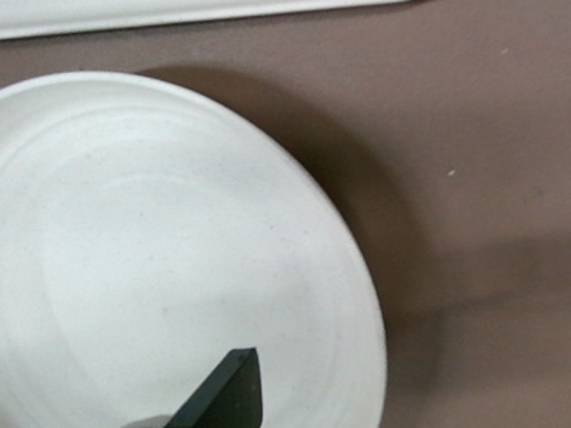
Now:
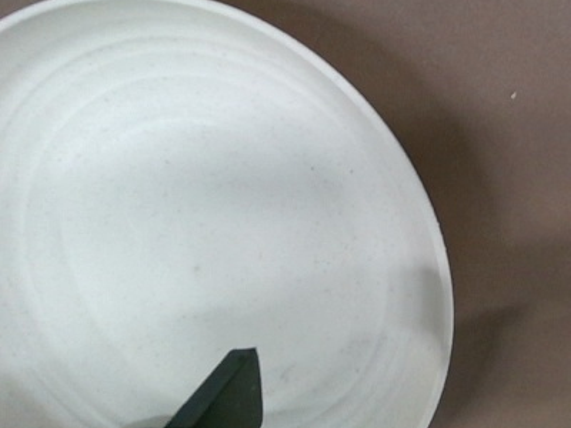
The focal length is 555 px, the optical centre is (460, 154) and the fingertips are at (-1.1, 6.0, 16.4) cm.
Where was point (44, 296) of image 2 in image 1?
[24, 324]
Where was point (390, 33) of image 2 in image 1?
[340, 111]
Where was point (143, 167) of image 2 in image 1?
[119, 217]
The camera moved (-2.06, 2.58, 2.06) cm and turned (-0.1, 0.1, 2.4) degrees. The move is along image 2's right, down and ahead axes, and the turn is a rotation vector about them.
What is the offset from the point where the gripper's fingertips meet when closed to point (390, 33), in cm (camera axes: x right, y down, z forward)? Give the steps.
Same point in image 1: (340, 111)
Lens distortion: small
With the camera's turn undone = (340, 111) rotated by (0.1, -0.1, -2.4) degrees = (337, 115)
Disparity in y = 115 - 33 = 82 px
Pixels from centre = 115 - 154 = -39 px
Depth = (focal length · move down - pixels from centre · move ahead) / disparity = (555 · 2.58 - (-39) · 2.06) / 82 = (1431.9 - (-80.34)) / 82 = 1512.24 / 82 = 18.4 cm
Right of the camera = (x - centre x) · depth / focal length = (390 - 460) · 18.4 / 555 = -2.3 cm
Down from the camera = (y - centre y) · depth / focal length = (33 - 154) · 18.4 / 555 = -4.0 cm
From the fingertips = (right, down, depth) - fingertips = (-2.3, -4.0, 18.4) - (-1.1, 6.0, 16.4) = (-1.2, -10.0, 2.0) cm
Between the fingers? no
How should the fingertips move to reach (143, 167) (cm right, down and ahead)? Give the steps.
Same point in image 1: (119, 217)
Lens distortion: small
With the camera's turn undone = (119, 217) rotated by (0.1, -0.1, -2.4) degrees = (121, 230)
Disparity in y = 230 - 167 = 63 px
Pixels from centre = 230 - 154 = 76 px
Depth = (focal length · move down - pixels from centre · move ahead) / disparity = (555 · 2.58 - 76 · 2.06) / 63 = (1431.9 - 156.56) / 63 = 1275.34 / 63 = 20.2 cm
Right of the camera ≈ -11.7 cm
Down from the camera ≈ 0.5 cm
From the fingertips = (right, down, depth) - fingertips = (-11.7, 0.5, 20.2) - (-1.1, 6.0, 16.4) = (-10.6, -5.5, 3.8) cm
Between the fingers? no
